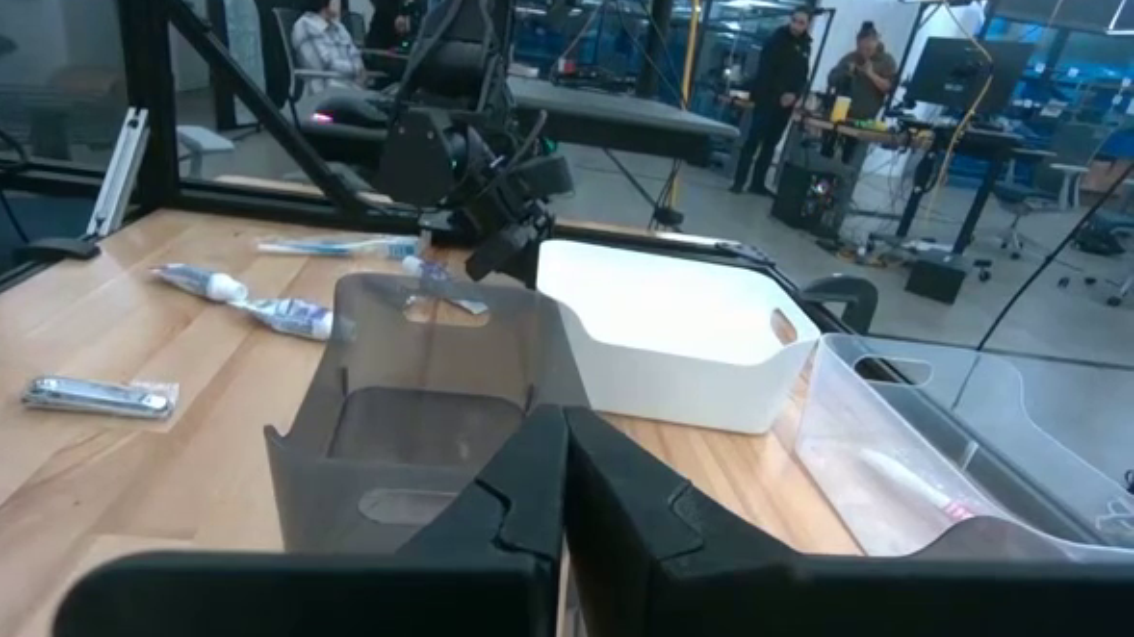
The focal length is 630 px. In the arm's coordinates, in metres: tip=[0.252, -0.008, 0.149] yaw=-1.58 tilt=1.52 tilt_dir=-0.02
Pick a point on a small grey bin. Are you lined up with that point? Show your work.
Small grey bin: pixel (414, 405)
Where the gripper would land if it went straight down: below the picture
Error right in the picture: about -0.051 m
Error up in the picture: about 0.268 m
Picture right, in the arm's axes = (cos(yaw), sin(yaw)) = (cos(-1.58), sin(-1.58)) = (-0.009, -1.000)
Picture up, in the arm's axes = (-sin(yaw), cos(yaw)) = (1.000, -0.009)
Move = error right * picture right + error up * picture up = -0.051 * (-0.009, -1.000) + 0.268 * (1.000, -0.009) = (0.268, 0.049) m
Target = tip + move = (0.252, -0.008) + (0.268, 0.049) = (0.520, 0.041) m
Distance to move = sqrt(0.268^2 + 0.049^2) = 0.272 m
Lined up (within 0.02 m)? 0.272 >= 0.02, so no
